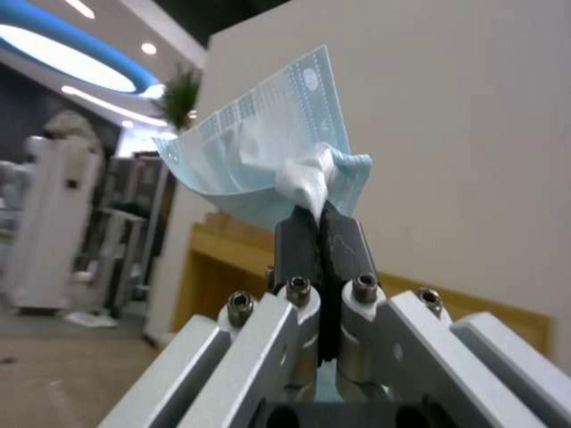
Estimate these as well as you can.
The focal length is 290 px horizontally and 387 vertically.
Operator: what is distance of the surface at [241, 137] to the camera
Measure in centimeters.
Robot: 16 centimeters, roughly.
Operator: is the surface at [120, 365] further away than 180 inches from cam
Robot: No.
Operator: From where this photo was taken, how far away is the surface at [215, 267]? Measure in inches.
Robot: Roughly 59 inches from the viewpoint.
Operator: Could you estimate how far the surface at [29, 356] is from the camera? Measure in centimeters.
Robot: It's 172 centimeters away.
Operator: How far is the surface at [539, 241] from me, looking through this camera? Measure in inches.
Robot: 27 inches.
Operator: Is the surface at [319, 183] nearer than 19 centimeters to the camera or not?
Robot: Yes.
